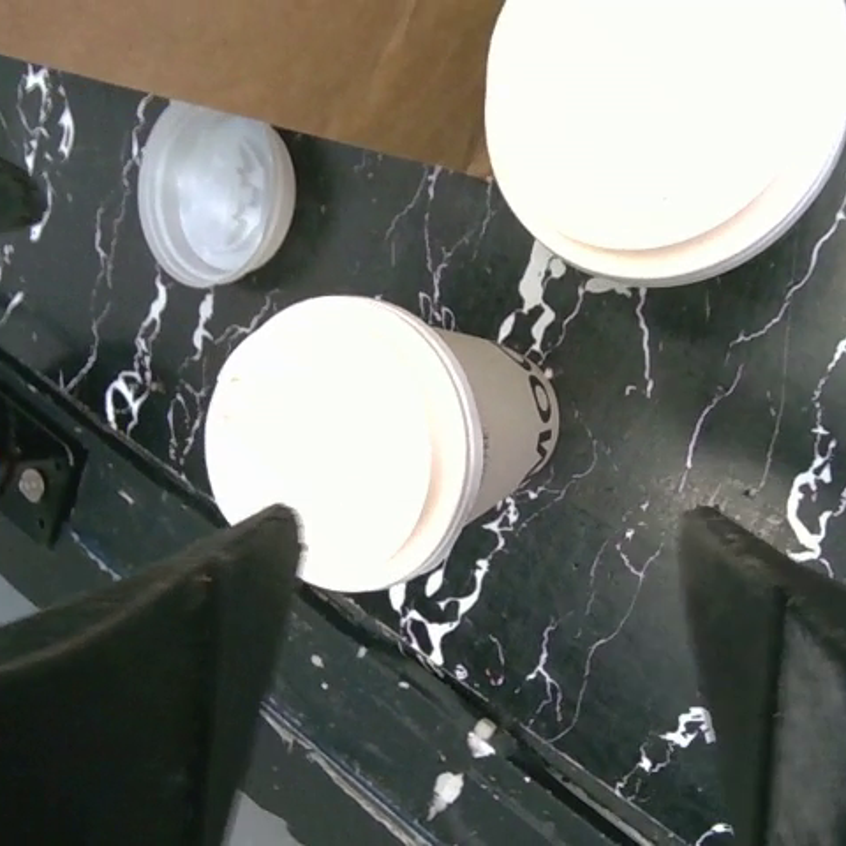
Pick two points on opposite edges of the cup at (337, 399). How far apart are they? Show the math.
Physical size ≈ 8.3 cm
Opposite edges: (265, 327), (464, 526)
Apparent size = sqrt((464 - 265)^2 + (526 - 327)^2) = 281 px
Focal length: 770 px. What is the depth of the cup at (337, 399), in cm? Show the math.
Distance from the camera = focal length * physical size / apparent size = 770 * 8.3 / 281 = 22.7 cm
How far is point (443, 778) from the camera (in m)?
0.36
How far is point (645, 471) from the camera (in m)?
0.31
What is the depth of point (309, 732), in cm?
39.3
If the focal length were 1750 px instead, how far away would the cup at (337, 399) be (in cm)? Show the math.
Distance from the camera = focal length * physical size / apparent size = 1750 * 8.3 / 281 = 51.7 cm
